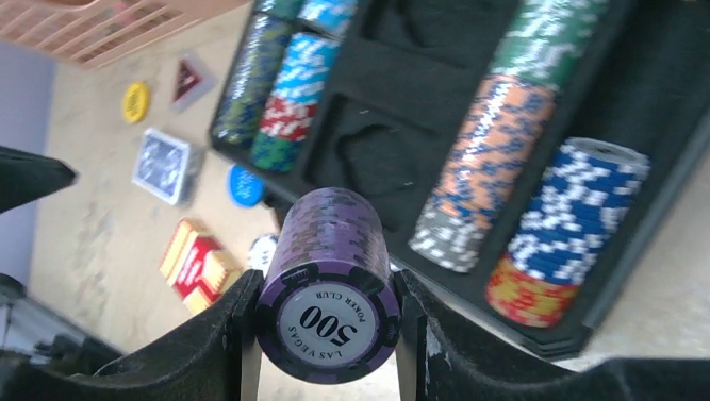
The spot at 425,321 has a depth from the camera of 0.10m.
From the camera's viewpoint, the closer of the spot at 340,294 and the red triangle seen at 190,81 is the spot at 340,294.
Given the blue card deck seen at 162,164 and the spot at 113,224, the farther one from the lens is the spot at 113,224.
Relative to the camera, the yellow chip seen at 136,100 sits at a depth of 0.57m.
From the lens, the spot at 585,60 is about 0.24m away.
Of the pair the spot at 300,235 and the spot at 237,236, the one farther out is the spot at 237,236.
